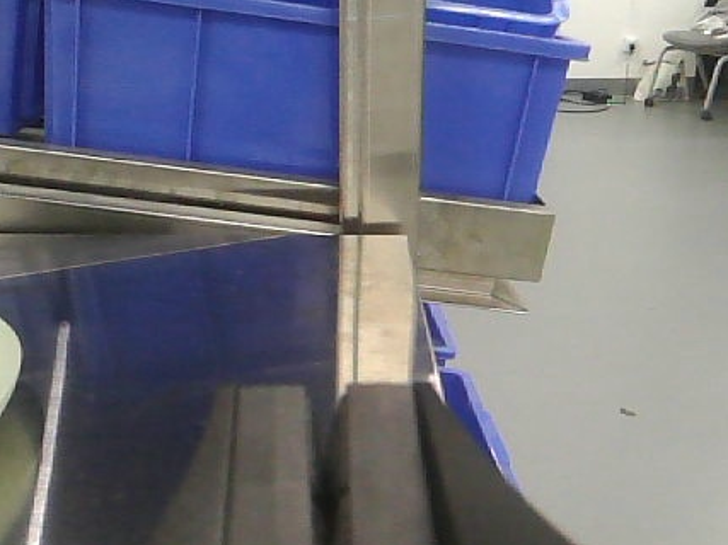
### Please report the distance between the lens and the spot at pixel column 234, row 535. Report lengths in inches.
It's 3.4 inches away.

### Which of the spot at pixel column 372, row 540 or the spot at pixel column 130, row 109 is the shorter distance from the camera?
The spot at pixel column 372, row 540 is in front.

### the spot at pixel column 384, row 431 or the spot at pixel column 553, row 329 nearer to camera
Should be the spot at pixel column 384, row 431.

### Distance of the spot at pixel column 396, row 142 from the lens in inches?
The spot at pixel column 396, row 142 sits about 26.3 inches away.

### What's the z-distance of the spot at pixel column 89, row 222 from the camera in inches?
I'd estimate 26.7 inches.

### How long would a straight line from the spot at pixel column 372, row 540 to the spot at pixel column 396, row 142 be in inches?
About 23.5 inches apart.

